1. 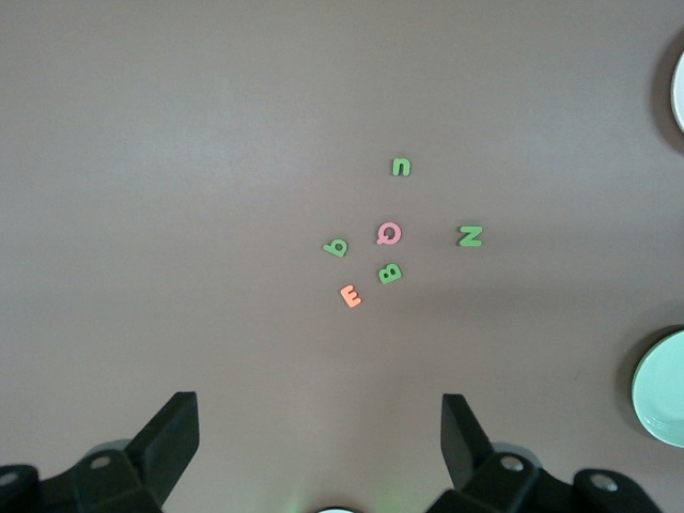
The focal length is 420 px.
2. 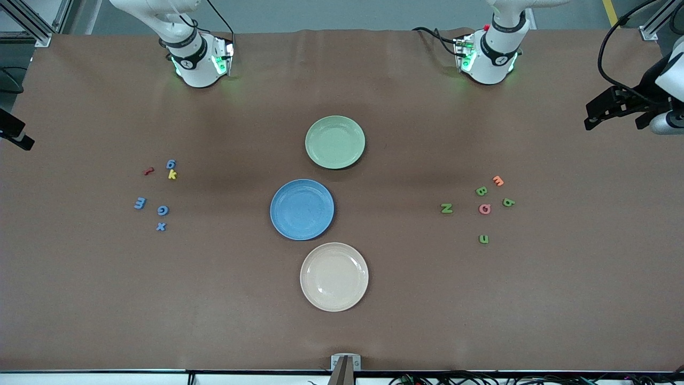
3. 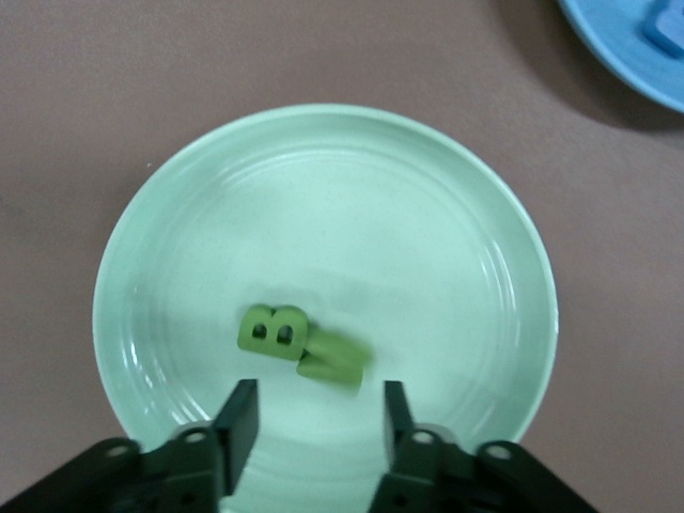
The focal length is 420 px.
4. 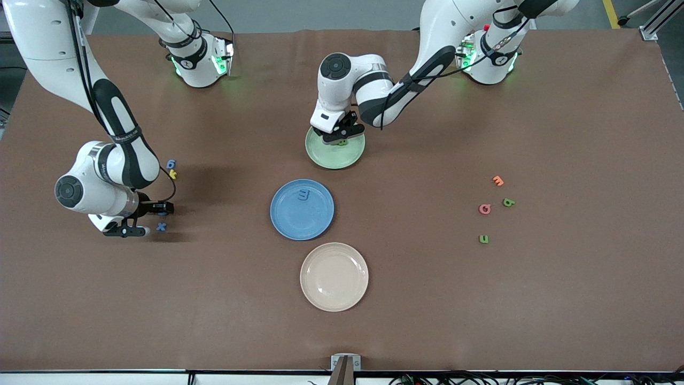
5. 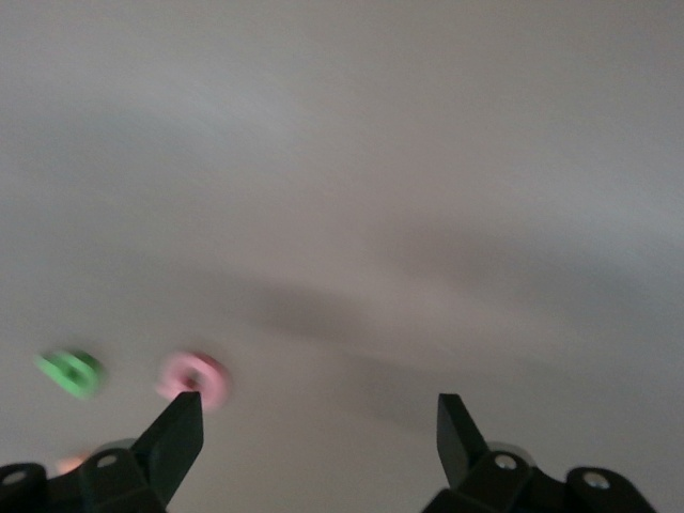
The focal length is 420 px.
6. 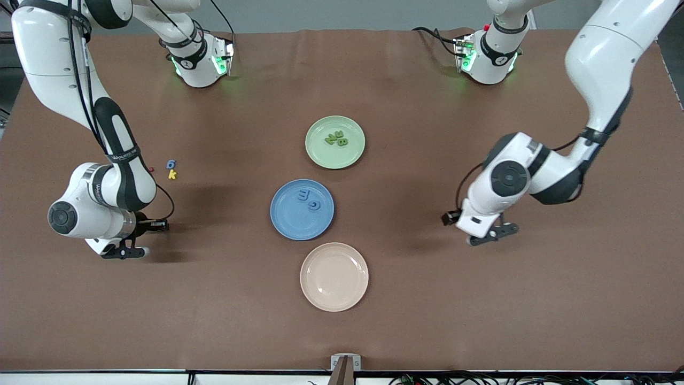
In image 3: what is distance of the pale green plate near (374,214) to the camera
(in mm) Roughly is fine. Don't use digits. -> One hundred eighty-five millimetres.
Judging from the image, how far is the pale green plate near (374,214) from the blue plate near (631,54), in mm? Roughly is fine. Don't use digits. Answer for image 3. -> One hundred twenty-two millimetres.
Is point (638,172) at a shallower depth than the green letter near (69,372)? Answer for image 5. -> Yes.
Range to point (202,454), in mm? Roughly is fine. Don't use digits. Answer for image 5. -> Two hundred sixty-two millimetres.
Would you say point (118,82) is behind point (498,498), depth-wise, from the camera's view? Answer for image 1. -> Yes.
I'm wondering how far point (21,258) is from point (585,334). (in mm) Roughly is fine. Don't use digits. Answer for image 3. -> Two hundred seventy-five millimetres.
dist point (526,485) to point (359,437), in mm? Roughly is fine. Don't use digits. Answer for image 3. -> One hundred thirty millimetres.
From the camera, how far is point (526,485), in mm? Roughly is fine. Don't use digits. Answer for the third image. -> Ninety-five millimetres.
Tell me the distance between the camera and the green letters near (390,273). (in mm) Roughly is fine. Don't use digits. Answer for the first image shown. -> Six hundred thirty millimetres.
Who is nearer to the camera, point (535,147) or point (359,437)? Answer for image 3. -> Point (535,147).
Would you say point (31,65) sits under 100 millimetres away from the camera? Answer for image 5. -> No.
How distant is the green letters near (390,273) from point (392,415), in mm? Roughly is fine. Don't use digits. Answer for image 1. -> Two hundred forty-one millimetres.
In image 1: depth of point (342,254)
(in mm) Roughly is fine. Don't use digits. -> Six hundred twenty-five millimetres.
